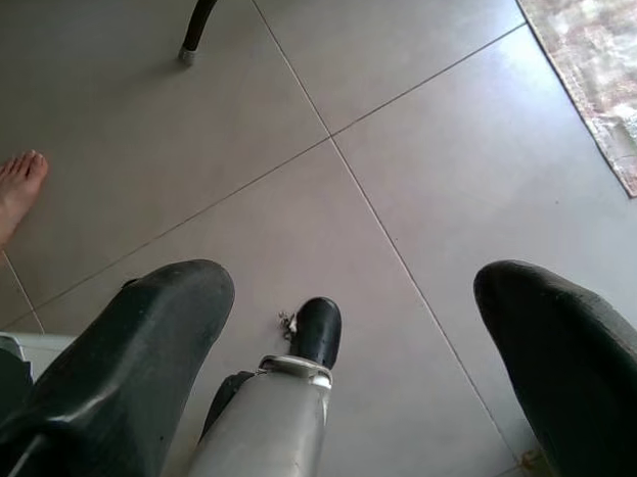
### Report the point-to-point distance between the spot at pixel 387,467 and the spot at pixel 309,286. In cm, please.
31.0 centimetres.

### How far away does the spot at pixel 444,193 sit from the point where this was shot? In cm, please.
64.2 centimetres.

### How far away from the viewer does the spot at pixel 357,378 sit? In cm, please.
65.4 centimetres.

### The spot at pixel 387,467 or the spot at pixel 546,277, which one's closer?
The spot at pixel 546,277.

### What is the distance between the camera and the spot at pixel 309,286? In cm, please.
66.1 centimetres.

